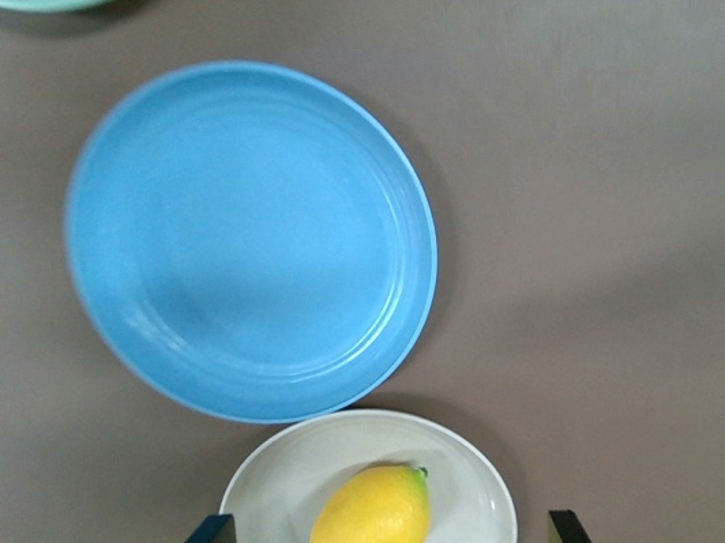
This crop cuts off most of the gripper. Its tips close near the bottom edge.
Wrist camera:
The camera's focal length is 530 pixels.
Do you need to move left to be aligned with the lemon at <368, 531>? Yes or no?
yes
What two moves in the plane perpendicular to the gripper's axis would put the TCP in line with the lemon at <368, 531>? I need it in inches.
left by 0.9, then down by 2.7
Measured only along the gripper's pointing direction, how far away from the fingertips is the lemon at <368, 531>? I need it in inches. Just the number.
4.9
